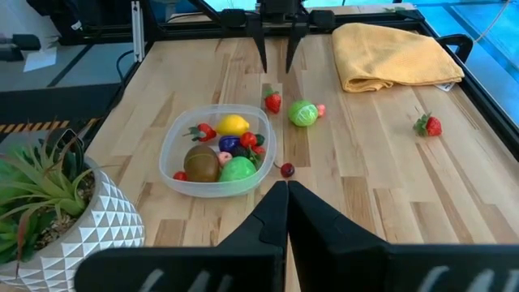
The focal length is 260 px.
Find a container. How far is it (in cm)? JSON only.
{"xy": [177, 145], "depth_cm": 46.3}
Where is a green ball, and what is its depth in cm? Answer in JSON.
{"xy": [303, 114], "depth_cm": 45.2}
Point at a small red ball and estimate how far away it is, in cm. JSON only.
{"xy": [287, 167], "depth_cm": 40.4}
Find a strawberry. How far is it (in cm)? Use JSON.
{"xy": [427, 125], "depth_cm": 43.4}
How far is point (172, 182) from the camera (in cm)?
36.7
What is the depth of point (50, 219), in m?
0.238
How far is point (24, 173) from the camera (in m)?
0.228
